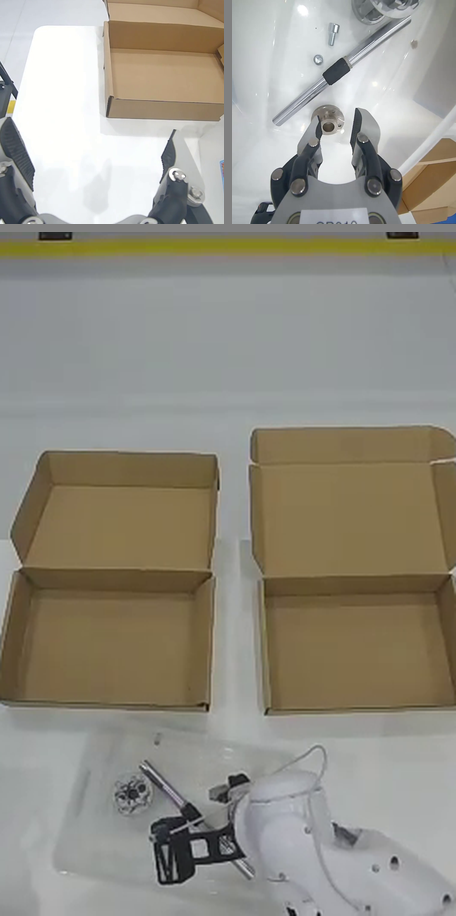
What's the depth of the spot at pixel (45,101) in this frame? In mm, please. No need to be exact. about 313 mm
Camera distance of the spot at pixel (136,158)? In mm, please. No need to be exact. about 286 mm
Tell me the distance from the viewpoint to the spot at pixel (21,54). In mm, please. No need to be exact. about 1102 mm
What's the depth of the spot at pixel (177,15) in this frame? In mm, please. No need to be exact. about 508 mm
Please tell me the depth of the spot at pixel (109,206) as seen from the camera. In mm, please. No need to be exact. about 239 mm
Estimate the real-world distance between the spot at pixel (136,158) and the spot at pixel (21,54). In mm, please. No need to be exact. about 1186 mm
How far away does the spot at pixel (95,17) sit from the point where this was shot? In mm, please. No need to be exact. about 1464 mm
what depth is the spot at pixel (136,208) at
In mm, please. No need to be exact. about 245 mm
